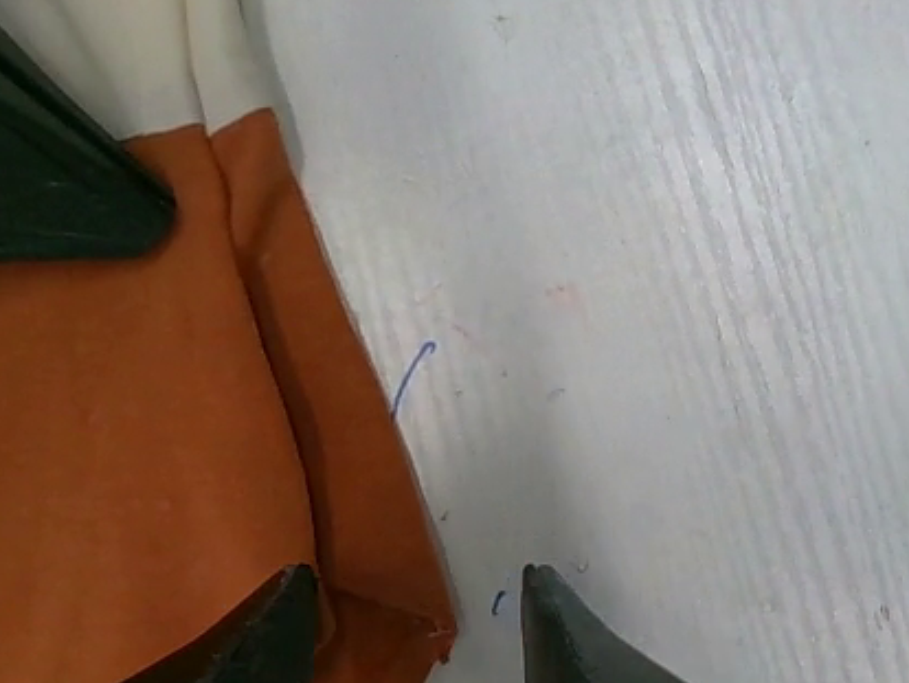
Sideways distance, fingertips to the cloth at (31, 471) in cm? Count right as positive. -8.0
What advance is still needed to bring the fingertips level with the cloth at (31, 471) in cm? 3.0
